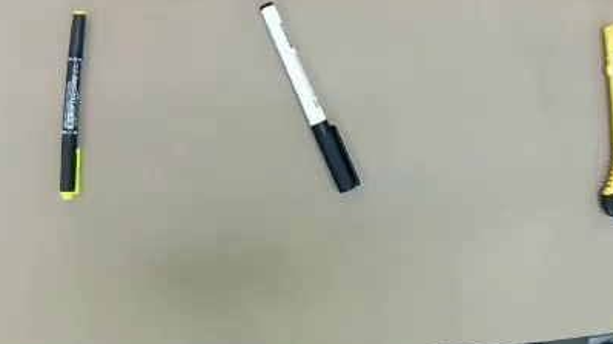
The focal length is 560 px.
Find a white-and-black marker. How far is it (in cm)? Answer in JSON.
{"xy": [326, 132], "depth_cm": 36.5}
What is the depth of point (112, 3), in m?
0.357
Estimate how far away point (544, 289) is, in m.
0.394
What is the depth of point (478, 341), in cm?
40.2
